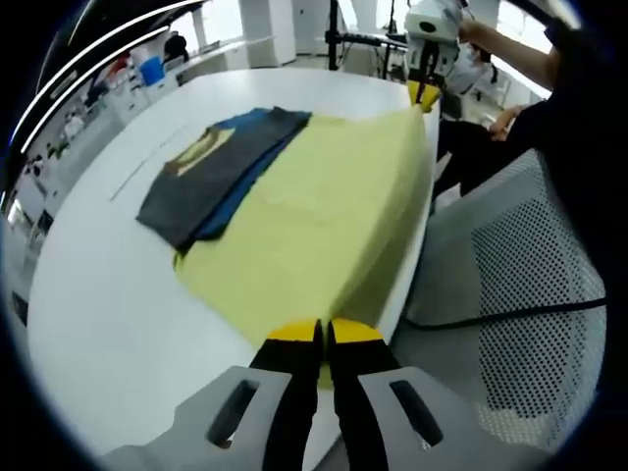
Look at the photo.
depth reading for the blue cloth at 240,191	26 centimetres
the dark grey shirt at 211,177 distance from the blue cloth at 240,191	7 centimetres
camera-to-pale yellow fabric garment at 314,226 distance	21 centimetres
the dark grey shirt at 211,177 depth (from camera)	27 centimetres
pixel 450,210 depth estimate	22 centimetres
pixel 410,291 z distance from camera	21 centimetres
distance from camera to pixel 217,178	27 centimetres
